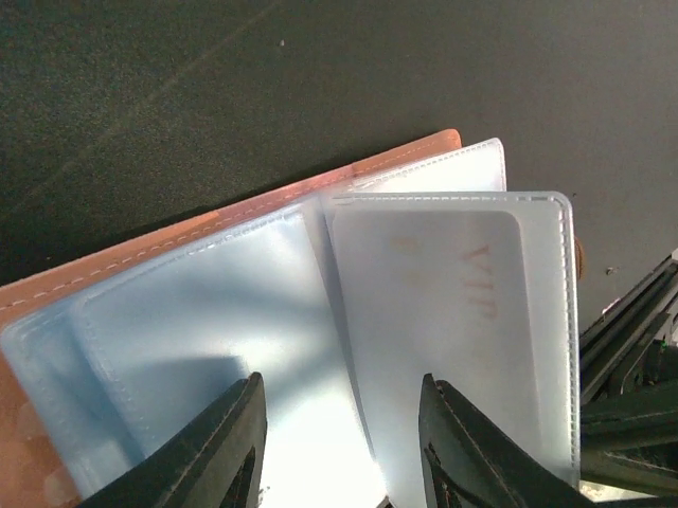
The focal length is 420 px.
Range to the spot at 123,285 in inches? -> 3.2 in
I'm checking: the spot at 605,285 further than 6 in from the camera? Reply YES or NO. -> YES
Can you tell how much farther the camera is from the spot at 425,53 than from the spot at 106,83 in inches? -> 2.6 in
What's the camera depth reading for the spot at 46,337 in inches? -> 2.9 in
What's the camera's distance to the spot at 82,313 in inches? -> 3.0 in
Can you tell how far the spot at 141,231 is from the camera in inches? -> 3.3 in
